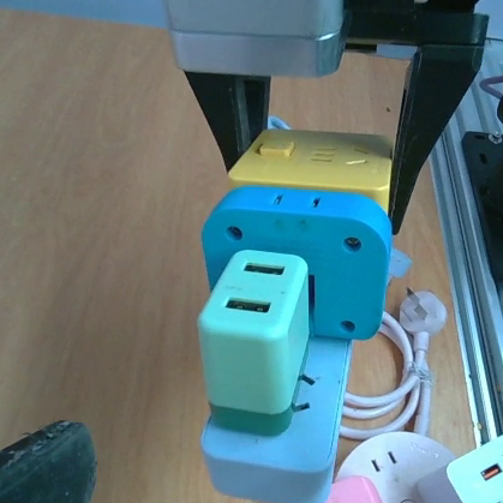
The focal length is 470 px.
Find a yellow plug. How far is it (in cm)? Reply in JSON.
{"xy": [315, 168], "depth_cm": 17.3}
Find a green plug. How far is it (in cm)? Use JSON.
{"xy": [255, 329], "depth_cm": 12.5}
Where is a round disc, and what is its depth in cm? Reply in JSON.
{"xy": [387, 461], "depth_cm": 30.6}
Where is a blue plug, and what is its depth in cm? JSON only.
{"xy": [330, 274], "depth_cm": 15.9}
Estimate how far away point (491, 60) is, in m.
0.63
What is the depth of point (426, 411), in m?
0.34
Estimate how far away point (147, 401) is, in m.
0.34
